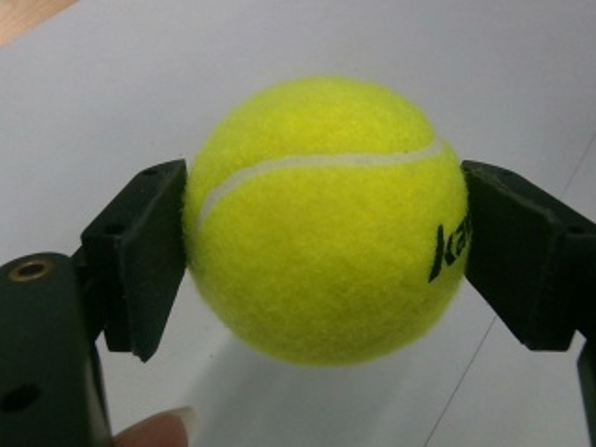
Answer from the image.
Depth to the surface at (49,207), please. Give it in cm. That's 19.1 centimeters.
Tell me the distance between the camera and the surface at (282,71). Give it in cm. 24.1 centimeters.
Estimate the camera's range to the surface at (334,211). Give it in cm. Approximately 6.0 centimeters.
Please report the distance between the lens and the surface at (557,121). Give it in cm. That's 24.7 centimeters.
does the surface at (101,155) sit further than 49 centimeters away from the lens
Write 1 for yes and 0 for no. 0
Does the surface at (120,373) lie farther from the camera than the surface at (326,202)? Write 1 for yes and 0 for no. 1
